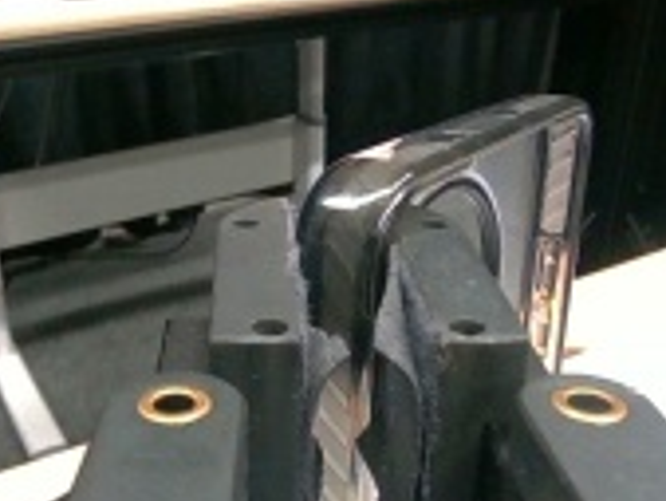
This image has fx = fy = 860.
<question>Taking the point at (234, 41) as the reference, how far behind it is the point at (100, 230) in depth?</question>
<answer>1.0 m</answer>
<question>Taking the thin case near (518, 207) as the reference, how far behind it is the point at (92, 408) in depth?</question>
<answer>1.5 m</answer>
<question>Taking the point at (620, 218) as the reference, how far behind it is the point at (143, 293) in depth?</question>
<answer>0.3 m</answer>
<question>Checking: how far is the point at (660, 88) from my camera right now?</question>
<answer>1.6 m</answer>
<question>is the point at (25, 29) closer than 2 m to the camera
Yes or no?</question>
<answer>yes</answer>
